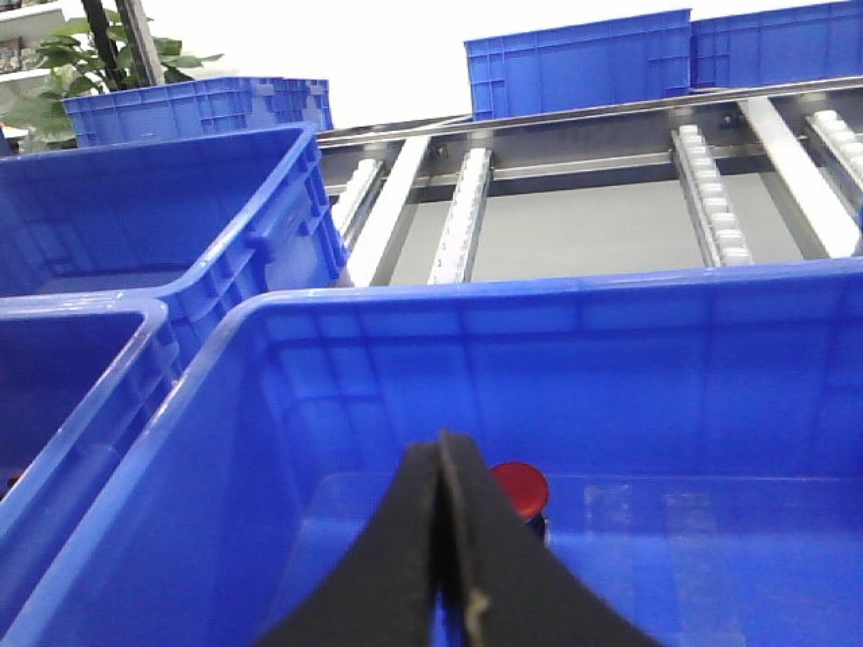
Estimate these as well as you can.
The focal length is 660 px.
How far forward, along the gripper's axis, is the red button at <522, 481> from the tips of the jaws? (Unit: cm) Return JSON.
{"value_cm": 22.3}
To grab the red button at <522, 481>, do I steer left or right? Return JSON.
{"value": "right"}
